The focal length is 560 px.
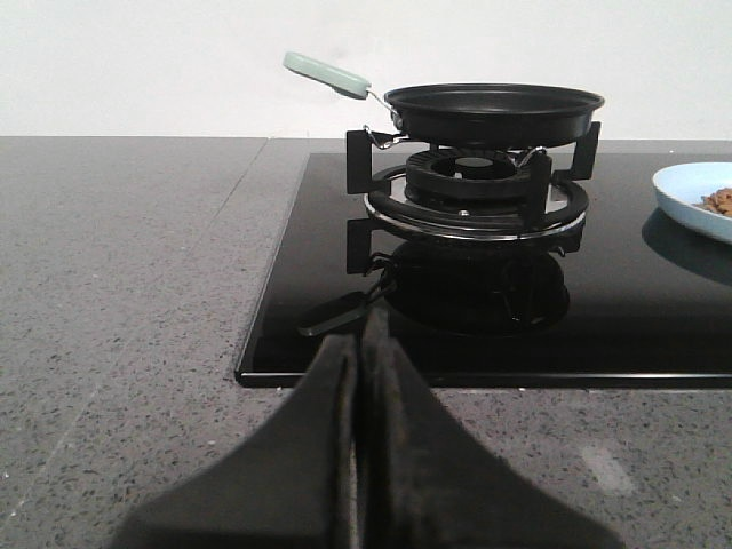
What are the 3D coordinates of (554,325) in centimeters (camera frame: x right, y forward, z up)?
(9.7, 29.1, -3.9)

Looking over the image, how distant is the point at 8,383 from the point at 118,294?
0.280ft

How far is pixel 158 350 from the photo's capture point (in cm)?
27.4

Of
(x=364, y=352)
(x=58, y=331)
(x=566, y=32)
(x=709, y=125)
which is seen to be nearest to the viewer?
(x=364, y=352)

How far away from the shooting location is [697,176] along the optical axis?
19.10 inches

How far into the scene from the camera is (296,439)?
76mm

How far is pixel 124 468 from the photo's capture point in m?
0.205

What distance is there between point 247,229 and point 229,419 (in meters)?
0.216

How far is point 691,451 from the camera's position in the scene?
0.703ft

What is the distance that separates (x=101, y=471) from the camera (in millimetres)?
203

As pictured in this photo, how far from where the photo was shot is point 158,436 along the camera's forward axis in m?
0.220

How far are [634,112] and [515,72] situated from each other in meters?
0.162

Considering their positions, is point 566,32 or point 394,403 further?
point 566,32

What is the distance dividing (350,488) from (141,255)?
1.062 feet

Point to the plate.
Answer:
[694,197]

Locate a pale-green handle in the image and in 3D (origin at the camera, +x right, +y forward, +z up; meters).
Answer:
(327, 73), at (-0.028, 0.394, 0.123)

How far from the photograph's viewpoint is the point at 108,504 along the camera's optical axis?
190mm

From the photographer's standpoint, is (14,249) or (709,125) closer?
(14,249)

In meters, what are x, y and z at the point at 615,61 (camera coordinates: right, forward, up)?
(0.302, 0.686, 0.228)
